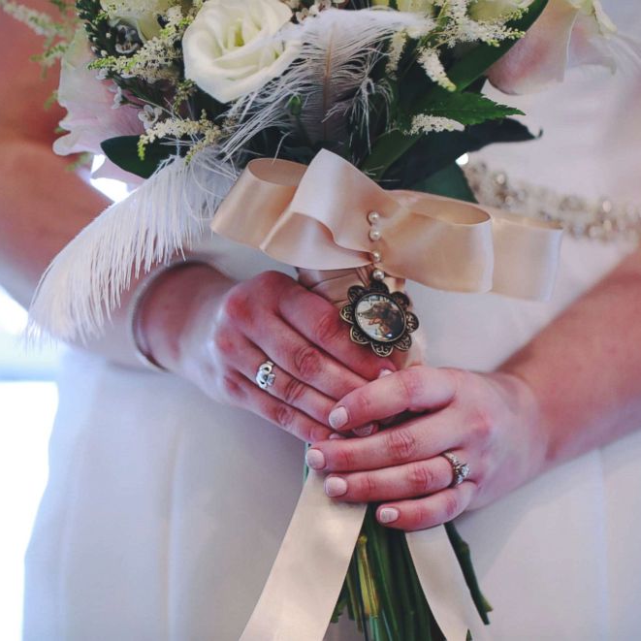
The width of the bouquet charm at 378,308 is 4 cm.
The overall length of the bouquet charm at 378,308 works out to 8 cm.
The camera depth at the ostrich feather at 128,245 is 60 cm.
